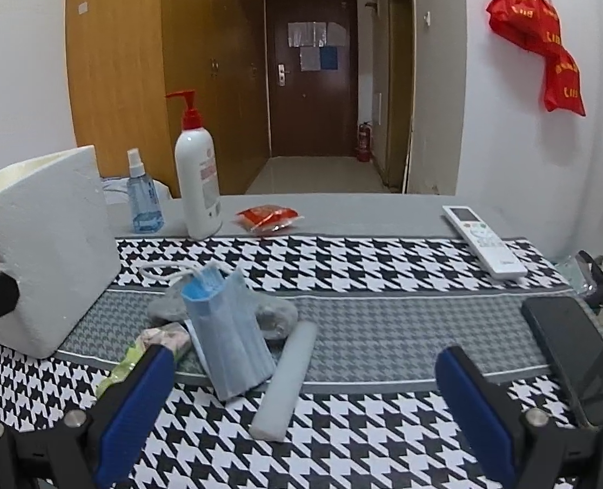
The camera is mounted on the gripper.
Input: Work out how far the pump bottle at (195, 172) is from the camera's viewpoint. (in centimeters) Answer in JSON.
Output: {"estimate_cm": 39.9}
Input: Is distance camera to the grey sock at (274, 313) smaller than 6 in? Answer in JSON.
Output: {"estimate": false}
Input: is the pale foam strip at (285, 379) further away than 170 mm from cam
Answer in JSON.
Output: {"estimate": true}
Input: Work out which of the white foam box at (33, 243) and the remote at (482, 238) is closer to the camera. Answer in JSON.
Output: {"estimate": "white foam box"}
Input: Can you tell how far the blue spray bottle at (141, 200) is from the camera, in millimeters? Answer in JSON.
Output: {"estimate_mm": 454}
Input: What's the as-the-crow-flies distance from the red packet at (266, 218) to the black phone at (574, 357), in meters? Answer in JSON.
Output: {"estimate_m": 0.391}
